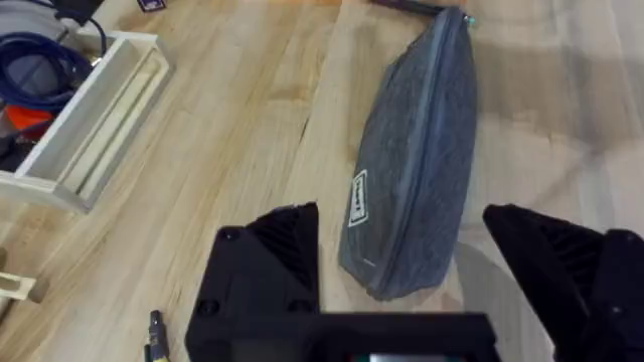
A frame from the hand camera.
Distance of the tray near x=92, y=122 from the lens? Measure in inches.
Somewhere near 13.5in.
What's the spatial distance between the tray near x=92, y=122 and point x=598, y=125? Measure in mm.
The distance is about 451mm.
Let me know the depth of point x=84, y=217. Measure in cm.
Depth: 31.5cm.
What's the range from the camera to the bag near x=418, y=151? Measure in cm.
The bag near x=418, y=151 sits about 20.6cm away.
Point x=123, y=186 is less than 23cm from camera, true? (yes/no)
No.
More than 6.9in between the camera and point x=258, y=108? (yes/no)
Yes.
